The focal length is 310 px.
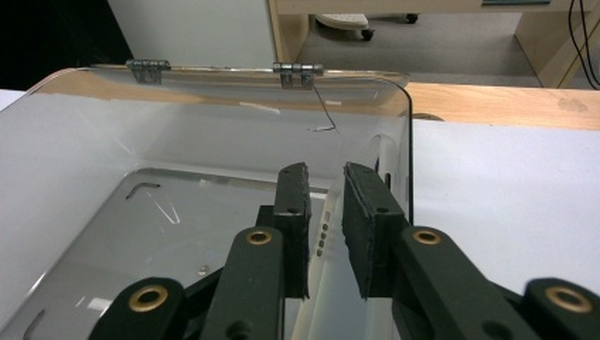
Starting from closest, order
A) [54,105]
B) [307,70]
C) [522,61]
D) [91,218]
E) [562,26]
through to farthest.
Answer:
1. [307,70]
2. [54,105]
3. [91,218]
4. [562,26]
5. [522,61]

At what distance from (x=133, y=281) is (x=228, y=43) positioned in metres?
1.372

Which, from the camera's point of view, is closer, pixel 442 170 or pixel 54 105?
pixel 54 105

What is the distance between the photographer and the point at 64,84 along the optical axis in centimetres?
20.9

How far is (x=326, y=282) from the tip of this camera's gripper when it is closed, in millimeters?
101

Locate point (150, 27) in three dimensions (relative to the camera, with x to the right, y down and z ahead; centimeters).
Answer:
(-68.1, -65.2, 140.1)

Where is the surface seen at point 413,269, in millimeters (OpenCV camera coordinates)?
(24, 21, 65)

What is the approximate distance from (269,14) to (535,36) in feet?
4.016

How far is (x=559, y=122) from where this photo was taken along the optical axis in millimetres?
301

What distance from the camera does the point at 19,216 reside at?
0.629ft

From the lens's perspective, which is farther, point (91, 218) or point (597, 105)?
point (597, 105)

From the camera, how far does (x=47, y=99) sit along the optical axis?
20.3 cm

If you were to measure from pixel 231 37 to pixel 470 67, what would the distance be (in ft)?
3.702

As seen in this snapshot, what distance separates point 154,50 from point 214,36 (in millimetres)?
345

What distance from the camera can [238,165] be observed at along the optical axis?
0.271 metres

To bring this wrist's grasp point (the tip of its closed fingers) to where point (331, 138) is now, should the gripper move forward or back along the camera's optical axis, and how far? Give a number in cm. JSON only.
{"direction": "forward", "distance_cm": 9.6}

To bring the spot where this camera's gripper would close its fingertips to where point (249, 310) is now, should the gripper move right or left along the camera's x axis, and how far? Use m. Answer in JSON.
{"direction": "left", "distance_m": 0.017}

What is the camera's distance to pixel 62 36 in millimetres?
1171

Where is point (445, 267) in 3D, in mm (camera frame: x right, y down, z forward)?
(29, 20, 62)

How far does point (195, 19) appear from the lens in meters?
1.332

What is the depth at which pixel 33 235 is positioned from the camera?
20.1cm

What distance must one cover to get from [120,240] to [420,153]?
248mm

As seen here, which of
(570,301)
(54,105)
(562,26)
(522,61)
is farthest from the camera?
(522,61)

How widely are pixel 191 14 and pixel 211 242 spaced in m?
1.377

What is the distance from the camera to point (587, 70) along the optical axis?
1173 mm

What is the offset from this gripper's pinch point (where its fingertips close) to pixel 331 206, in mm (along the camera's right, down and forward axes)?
(16, 21, 118)

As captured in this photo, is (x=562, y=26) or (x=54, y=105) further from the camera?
(x=562, y=26)
